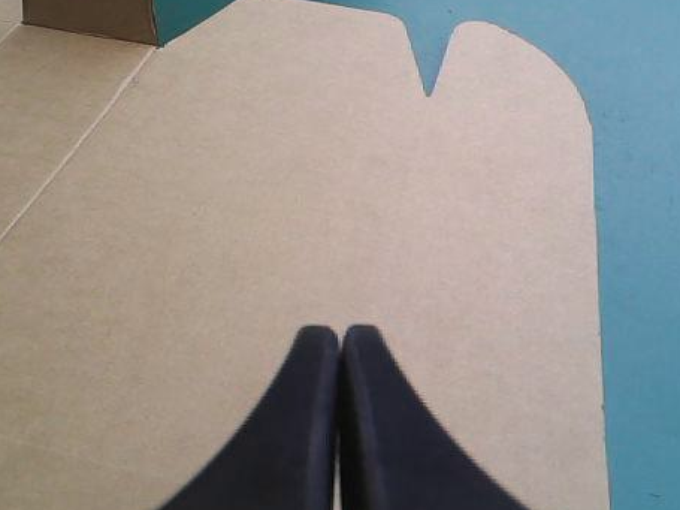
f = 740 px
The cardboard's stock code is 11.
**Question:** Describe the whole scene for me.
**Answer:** A brown cardboard panel fills most of the view, with a crease on the left and a V-shaped notch in its far edge. A blue-green surface shows along the right side and at the top. Two dark gripper fingers come in from the bottom, close together at their tips.

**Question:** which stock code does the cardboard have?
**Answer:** Stock code 11.

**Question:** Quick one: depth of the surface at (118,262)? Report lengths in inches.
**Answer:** 13.7 in

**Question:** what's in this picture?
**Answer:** A large piece of folded brown cardboard with a rounded, notched edge lies over a blue-green surface, with two dark gripper fingers in front.

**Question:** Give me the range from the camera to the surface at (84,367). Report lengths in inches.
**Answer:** 12.2 in

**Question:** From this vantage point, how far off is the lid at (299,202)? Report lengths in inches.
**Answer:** 15.2 in

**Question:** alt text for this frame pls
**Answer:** Brown cardboard flap with a V-shaped notch on a teal surface, seen past dark gripper fingers.

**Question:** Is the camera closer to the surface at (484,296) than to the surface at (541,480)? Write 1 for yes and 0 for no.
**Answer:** 0

